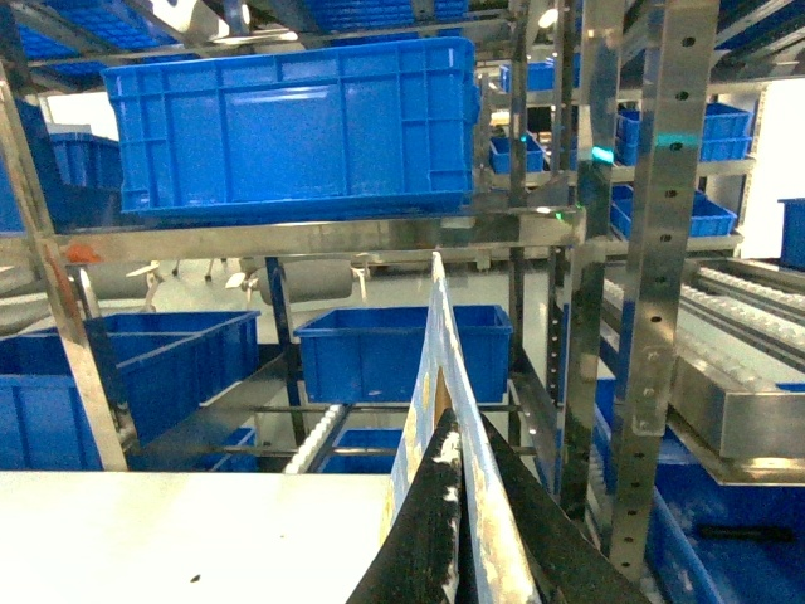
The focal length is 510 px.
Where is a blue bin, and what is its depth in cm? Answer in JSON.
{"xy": [367, 135], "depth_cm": 54.6}
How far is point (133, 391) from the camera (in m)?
0.870
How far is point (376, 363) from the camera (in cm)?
109.0
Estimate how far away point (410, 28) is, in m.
0.939
